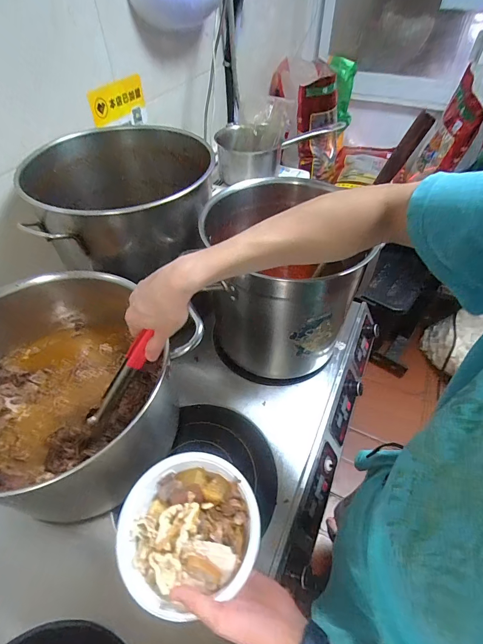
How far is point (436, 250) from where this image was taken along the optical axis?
34.4 centimetres

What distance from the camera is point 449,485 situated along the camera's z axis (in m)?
0.304

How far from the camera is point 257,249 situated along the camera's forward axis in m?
0.374

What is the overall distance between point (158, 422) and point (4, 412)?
0.836 ft

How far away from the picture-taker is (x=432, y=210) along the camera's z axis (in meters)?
0.339

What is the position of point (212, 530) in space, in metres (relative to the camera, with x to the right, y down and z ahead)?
(-0.037, 0.264, 0.432)

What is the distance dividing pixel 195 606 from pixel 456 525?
0.896ft

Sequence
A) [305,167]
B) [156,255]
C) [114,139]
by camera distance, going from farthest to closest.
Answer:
1. [305,167]
2. [114,139]
3. [156,255]

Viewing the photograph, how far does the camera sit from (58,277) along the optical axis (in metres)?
0.592

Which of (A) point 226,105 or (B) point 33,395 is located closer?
(B) point 33,395

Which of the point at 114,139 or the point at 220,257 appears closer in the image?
the point at 220,257

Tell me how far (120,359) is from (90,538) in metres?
0.429

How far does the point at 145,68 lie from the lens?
897 millimetres

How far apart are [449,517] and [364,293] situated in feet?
4.139

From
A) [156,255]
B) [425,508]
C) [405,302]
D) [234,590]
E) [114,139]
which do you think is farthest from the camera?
[405,302]

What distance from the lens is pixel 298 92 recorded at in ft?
4.456

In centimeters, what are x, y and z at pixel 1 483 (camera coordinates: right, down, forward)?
(-33.7, 22.7, 47.8)

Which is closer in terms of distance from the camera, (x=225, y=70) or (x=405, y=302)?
(x=225, y=70)

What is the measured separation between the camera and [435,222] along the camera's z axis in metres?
0.339

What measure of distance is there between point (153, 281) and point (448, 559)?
38.0cm

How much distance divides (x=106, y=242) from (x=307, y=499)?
1.909 ft

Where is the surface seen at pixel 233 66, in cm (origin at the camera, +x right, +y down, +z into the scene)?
(-2.6, -79.0, 105.5)

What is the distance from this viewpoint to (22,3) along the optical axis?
674 millimetres
